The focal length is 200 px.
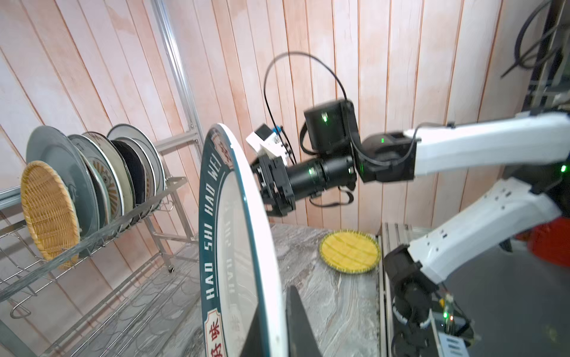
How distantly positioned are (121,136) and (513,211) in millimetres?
702

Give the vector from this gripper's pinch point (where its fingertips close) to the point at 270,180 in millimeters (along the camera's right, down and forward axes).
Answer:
(-13, -53, 186)

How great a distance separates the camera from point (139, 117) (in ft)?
2.24

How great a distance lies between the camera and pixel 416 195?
0.64m

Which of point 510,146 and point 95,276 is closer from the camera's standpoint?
point 510,146

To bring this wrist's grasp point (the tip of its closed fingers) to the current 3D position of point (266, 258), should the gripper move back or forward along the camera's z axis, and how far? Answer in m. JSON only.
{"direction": "back", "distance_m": 0.028}

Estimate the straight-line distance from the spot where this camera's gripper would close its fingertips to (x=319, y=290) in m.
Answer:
0.49

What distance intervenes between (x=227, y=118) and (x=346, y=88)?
462mm

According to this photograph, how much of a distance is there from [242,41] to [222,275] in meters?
0.72

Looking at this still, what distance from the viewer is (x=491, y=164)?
0.27 m

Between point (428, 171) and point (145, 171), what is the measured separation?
1.587 ft

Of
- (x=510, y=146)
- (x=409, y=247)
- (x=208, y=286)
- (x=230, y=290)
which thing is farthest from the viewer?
(x=409, y=247)

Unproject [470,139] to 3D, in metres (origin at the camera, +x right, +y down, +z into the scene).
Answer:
(0.249, -0.052, 0.260)

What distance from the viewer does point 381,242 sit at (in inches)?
25.56

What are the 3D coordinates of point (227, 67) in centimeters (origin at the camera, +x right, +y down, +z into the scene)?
(-19.0, -39.0, 72.7)

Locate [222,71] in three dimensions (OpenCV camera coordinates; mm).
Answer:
(-212, -384, 740)

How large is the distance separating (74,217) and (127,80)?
20.85 inches

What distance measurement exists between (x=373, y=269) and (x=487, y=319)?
0.22m

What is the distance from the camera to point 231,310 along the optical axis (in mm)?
173

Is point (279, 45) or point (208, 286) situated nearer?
point (208, 286)

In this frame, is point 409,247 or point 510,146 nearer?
point 510,146

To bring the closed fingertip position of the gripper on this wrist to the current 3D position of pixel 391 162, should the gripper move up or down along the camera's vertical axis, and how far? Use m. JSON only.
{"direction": "up", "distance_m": 0.075}

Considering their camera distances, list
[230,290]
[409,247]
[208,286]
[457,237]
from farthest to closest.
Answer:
[409,247], [457,237], [208,286], [230,290]

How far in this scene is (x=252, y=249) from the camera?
6.8 centimetres

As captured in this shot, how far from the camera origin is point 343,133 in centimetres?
28.9

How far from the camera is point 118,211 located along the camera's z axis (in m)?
0.34

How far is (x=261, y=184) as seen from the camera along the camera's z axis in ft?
0.94
